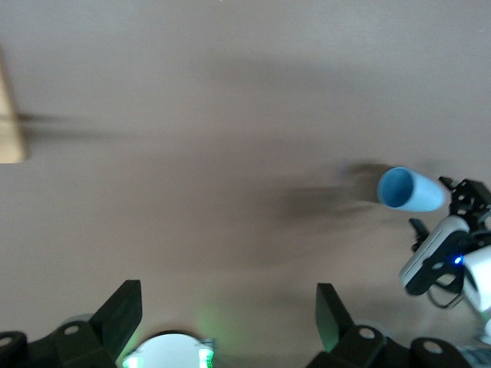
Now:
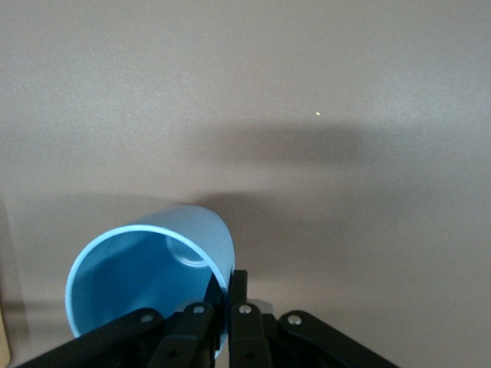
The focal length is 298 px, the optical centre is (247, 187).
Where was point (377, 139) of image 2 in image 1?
[254, 21]
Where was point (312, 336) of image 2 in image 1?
on the gripper
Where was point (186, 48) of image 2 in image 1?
out of view
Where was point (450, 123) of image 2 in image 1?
[298, 15]
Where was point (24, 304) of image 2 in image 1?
[34, 115]
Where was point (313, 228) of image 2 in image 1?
[215, 76]
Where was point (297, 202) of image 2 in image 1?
[206, 58]
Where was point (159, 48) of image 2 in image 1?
out of view
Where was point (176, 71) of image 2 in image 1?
out of view
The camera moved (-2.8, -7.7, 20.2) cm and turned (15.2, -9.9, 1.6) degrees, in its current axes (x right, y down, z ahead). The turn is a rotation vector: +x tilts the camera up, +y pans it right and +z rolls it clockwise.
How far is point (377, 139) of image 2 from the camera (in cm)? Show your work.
Same point in image 1: (254, 21)
Lens distortion: small
With the camera's turn undone = (254, 21) rotated by (-15.2, 9.9, -1.6) degrees = (300, 111)
Parallax in x = 300 - 377 = -77 px
Pixels from centre = 300 - 247 = 53 px
Depth = (focal length * move right - pixels from centre * move ahead) / parallax = (298 * (-2.8) - 53 * 20.2) / (-77) = (-834.4 - 1070.6) / (-77) = -1905 / (-77) = 24.7 cm
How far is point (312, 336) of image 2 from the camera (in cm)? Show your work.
Same point in image 1: it moves with the camera, so can't triangulate
Depth: about 10.2 cm
